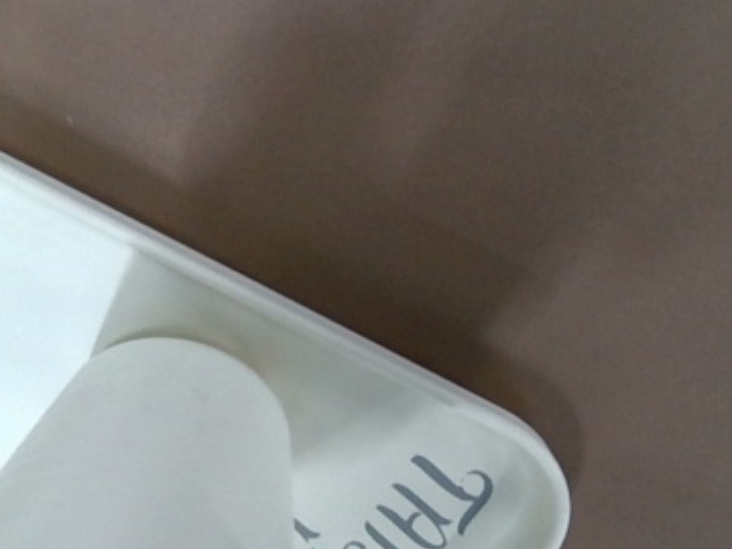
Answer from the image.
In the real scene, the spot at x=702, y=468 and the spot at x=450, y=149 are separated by 10.8 centimeters, point to point.
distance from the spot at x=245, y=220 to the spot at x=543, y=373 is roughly 8.2 centimeters
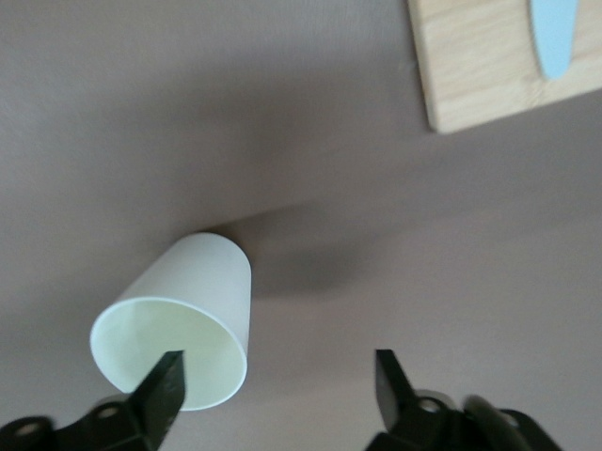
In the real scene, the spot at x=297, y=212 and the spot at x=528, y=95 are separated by 13.9 centimeters, point to point.
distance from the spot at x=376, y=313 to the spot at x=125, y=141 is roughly 19.9 centimeters
